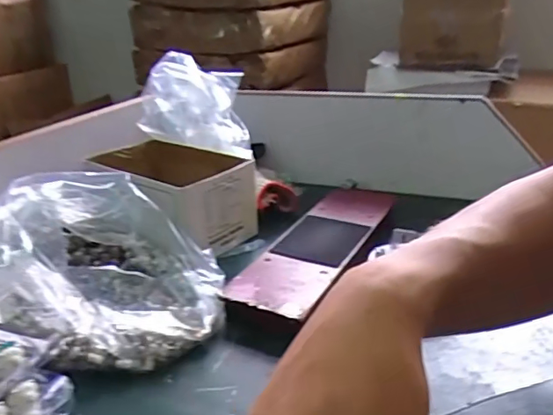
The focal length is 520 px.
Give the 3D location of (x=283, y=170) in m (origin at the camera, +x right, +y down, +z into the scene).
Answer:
(0.011, -0.060, 0.834)

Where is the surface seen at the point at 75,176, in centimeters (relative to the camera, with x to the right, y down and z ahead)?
(-19.5, -3.0, 49.7)

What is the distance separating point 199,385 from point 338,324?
183 mm

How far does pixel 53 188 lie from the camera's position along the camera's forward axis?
0.49 metres

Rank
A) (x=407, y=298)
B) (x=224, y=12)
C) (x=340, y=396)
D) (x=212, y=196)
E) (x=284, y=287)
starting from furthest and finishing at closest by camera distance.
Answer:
(x=224, y=12) > (x=212, y=196) > (x=284, y=287) > (x=407, y=298) > (x=340, y=396)

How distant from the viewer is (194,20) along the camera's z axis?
1478 millimetres

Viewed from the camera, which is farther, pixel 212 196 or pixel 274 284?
pixel 212 196

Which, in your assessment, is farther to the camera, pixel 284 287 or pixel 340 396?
pixel 284 287

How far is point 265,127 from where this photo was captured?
751mm

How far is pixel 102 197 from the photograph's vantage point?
0.53m

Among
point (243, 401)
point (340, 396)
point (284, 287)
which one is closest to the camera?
point (340, 396)

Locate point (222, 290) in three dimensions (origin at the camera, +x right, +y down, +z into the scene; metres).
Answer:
(-0.049, 0.075, 0.469)

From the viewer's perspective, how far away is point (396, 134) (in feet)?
2.64

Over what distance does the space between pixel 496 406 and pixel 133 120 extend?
540 mm

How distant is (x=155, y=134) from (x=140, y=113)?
3.7 centimetres

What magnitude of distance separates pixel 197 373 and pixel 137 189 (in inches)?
7.56

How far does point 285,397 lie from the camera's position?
0.24 meters

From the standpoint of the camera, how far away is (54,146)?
611 mm

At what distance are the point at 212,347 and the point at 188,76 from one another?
342 mm

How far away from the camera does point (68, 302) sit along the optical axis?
0.40m

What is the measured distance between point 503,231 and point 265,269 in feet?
0.80

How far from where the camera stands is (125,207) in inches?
20.64
